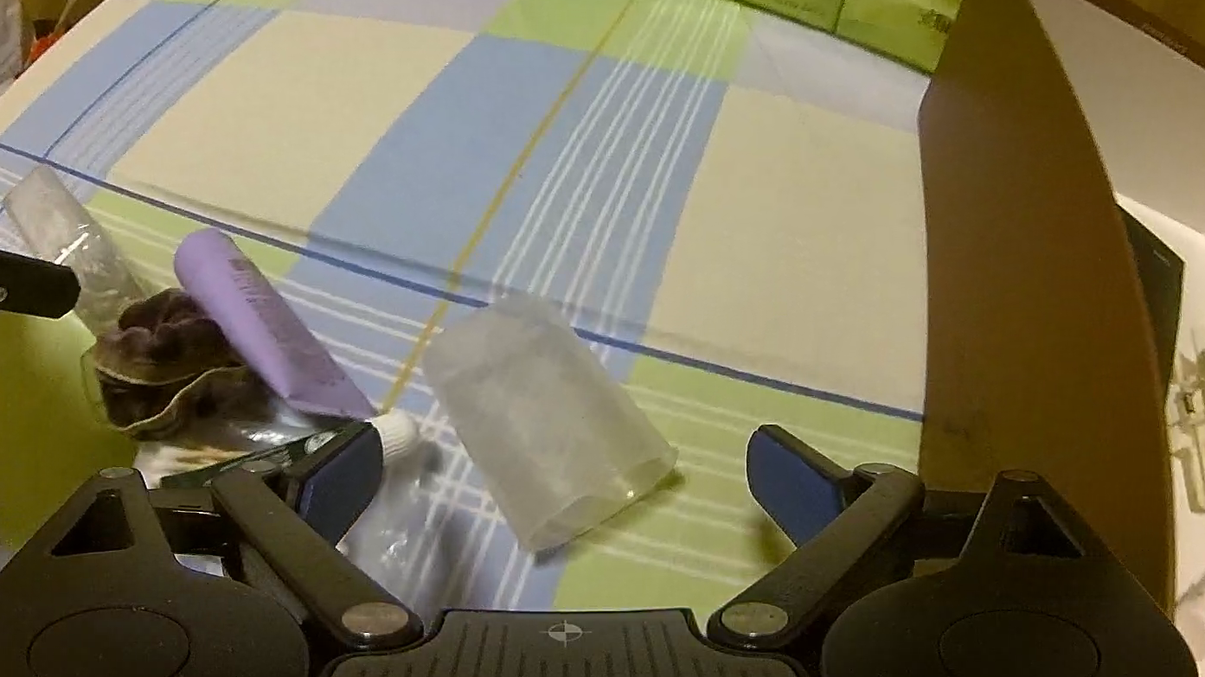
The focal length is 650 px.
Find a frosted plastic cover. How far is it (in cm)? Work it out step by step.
Pixel: (549, 424)
Endpoints: (470, 459), (609, 376)
Span in the image = √((609 − 470)² + (459 − 376)²) = 162 px
Actual span ≈ 5.1 cm
Depth = focal length × actual span ÷ span in the image = 650 × 5.1 ÷ 162 = 20.5 cm
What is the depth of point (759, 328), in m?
0.239
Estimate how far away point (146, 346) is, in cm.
17.1
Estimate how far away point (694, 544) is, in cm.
18.9
